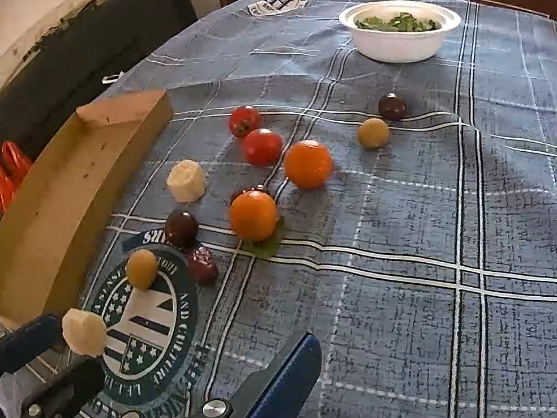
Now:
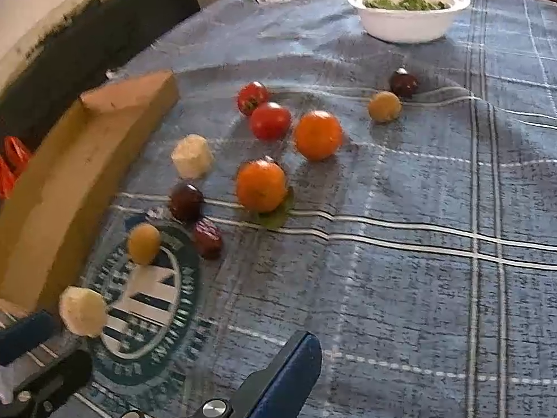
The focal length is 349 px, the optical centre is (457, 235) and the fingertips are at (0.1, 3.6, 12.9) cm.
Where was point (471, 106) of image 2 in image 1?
[459, 132]
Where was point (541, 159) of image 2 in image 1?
[526, 188]
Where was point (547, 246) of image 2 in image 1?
[529, 276]
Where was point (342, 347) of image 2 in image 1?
[332, 375]
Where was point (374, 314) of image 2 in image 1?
[362, 343]
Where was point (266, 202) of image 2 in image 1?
[258, 231]
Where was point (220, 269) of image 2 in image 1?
[216, 296]
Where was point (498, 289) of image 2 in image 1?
[479, 320]
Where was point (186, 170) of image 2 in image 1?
[181, 195]
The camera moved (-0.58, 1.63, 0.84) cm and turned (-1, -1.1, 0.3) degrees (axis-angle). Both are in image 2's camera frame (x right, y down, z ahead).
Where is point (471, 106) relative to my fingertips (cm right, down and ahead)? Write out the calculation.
In image 1: (459, 132)
Lens distortion: too large to triangulate
Depth by eye: about 28.4 cm
Right of the camera: about 1.2 cm
Down from the camera: about -11.0 cm
Offset = (right, down, depth) - fingertips = (1.2, -11.0, 28.4) - (0.1, 3.6, 12.9) = (1.1, -14.6, 15.5) cm
Is that point where the fingertips would close? no
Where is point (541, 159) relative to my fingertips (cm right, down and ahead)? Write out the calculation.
In image 1: (526, 188)
Lens distortion: too large to triangulate
Depth by eye: about 24.9 cm
Right of the camera: about 6.3 cm
Down from the camera: about -5.6 cm
Offset = (right, down, depth) - fingertips = (6.3, -5.6, 24.9) - (0.1, 3.6, 12.9) = (6.2, -9.2, 12.0) cm
Is that point where the fingertips would close? no
